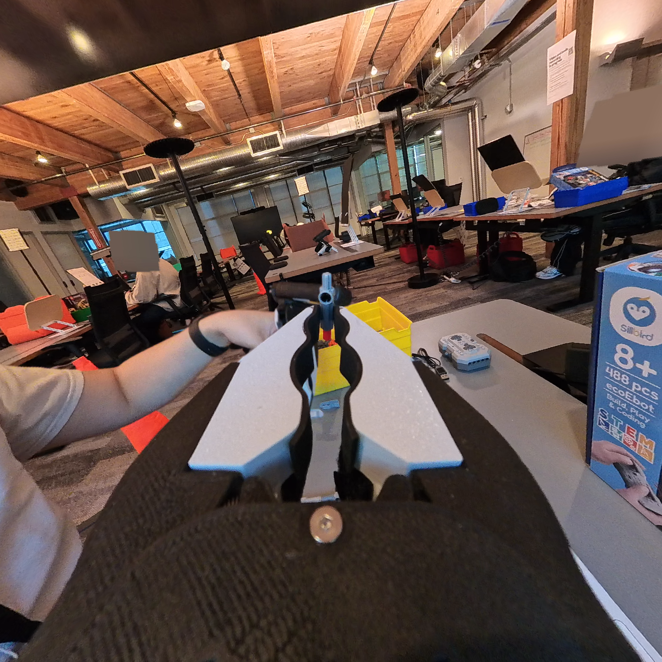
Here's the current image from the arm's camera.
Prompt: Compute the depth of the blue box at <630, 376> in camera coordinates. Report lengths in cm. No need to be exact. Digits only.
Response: 23

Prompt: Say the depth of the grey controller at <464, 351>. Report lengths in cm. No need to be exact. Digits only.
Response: 51

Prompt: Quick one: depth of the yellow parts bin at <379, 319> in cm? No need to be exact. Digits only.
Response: 72

